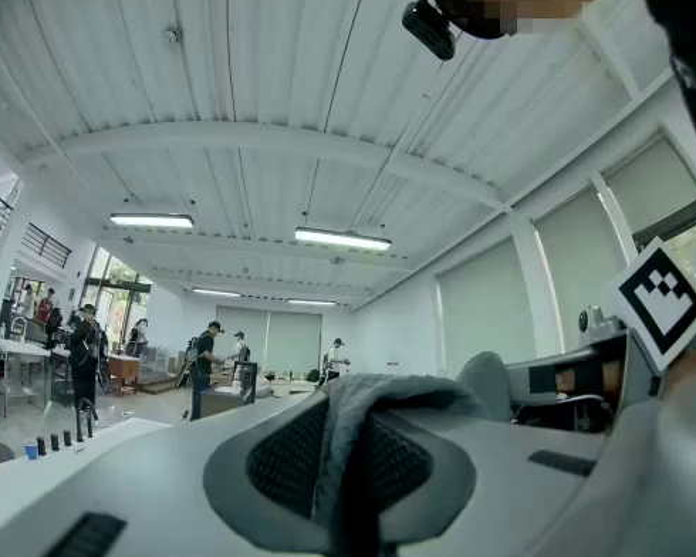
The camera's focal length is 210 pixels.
Pixel (436,191) is how far from the camera? Report lengths in m. Digits only.
Answer: 2.22
how far is it pixel (513,198) to pixel (218,131)
Report lengths in m. Digits only.
Answer: 2.86
How far from pixel (158,182) is pixel (431,358)? Report lengths in m. Digits only.
Answer: 4.49
camera to pixel (158,182) distance pls
Report lengths in m. Digits only.
Answer: 1.83
I'd like to know the distance between pixel (188,114) and pixel (433,162). Report lengths in m. Digits only.
Answer: 2.20
So how far away from us is pixel (431,358) in this picture? Report lengths in m. Digits only.
Answer: 3.26
Let me know the depth of pixel (188,114). Report lengths in m. Digits only.
Answer: 1.23
Estimate how far from the lens pixel (513,198) is. Report lengths in m. Digits only.
Answer: 1.95
